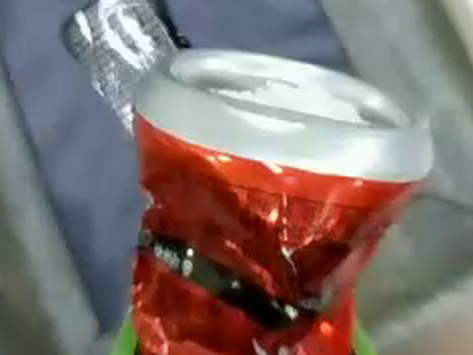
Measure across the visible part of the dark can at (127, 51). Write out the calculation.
Physical span ≈ 4.5 cm
Opposite edges: (91, 77), (170, 22)
Span in the image = sqrt((170 - 91)^2 + (77 - 22)^2) = 96 px
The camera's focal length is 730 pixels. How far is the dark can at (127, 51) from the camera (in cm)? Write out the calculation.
Distance from the camera = focal length * physical span / span in the image = 730 * 4.5 / 96 = 34.2 cm
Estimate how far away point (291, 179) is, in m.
0.106
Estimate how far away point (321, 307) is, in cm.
11.9
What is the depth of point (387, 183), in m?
0.108
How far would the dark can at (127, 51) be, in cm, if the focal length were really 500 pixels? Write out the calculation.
Distance from the camera = focal length * physical span / span in the image = 500 * 4.5 / 96 = 23.4 cm
